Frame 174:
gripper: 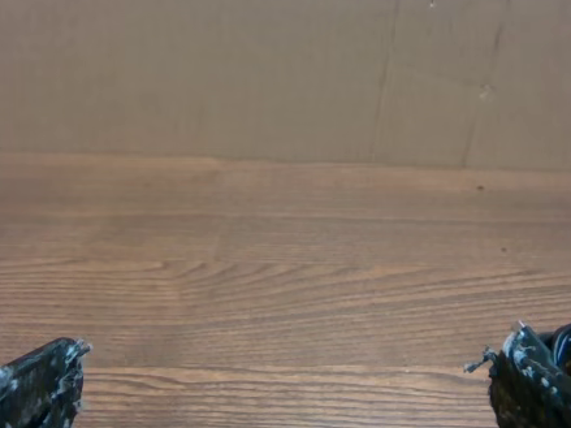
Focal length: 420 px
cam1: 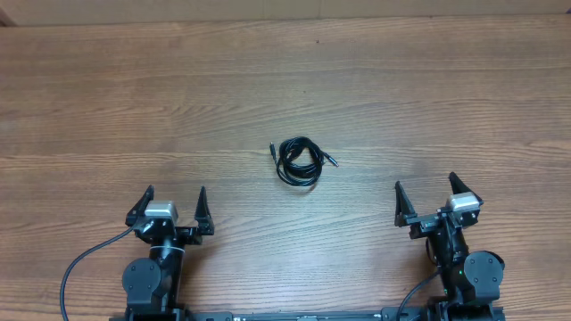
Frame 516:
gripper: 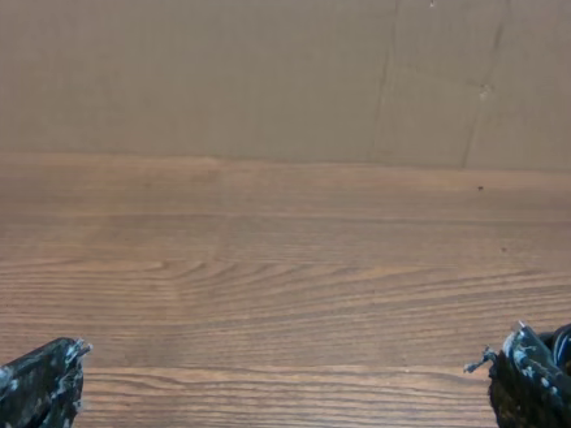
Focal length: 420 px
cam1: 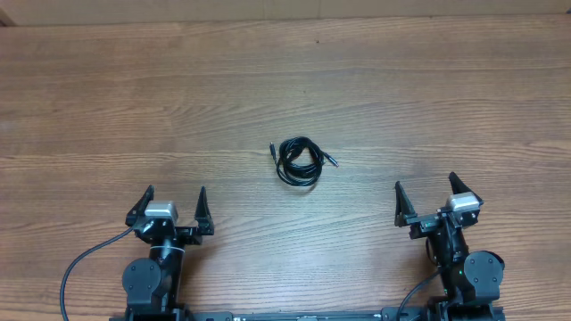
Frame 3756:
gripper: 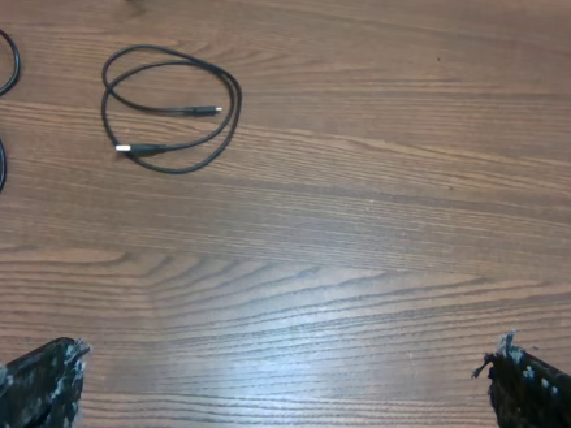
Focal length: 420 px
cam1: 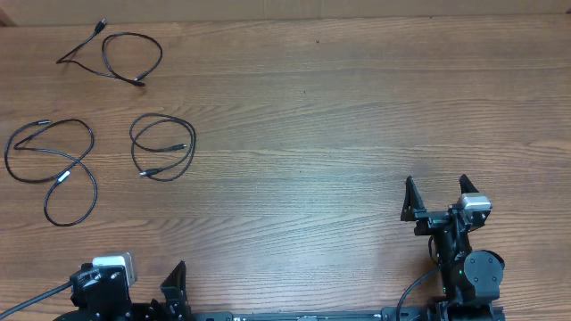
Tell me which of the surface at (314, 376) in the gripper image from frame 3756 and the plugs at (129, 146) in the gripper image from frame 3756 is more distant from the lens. plugs at (129, 146) in the gripper image from frame 3756
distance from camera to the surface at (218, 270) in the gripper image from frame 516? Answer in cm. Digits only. 39.2
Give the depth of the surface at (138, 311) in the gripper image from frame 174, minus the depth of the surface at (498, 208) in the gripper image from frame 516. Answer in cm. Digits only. -19.0
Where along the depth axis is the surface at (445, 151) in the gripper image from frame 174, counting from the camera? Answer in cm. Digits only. 62.8
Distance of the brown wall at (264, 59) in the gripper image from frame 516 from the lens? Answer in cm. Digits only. 55.7
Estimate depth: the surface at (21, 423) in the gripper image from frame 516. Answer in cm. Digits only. 7.7
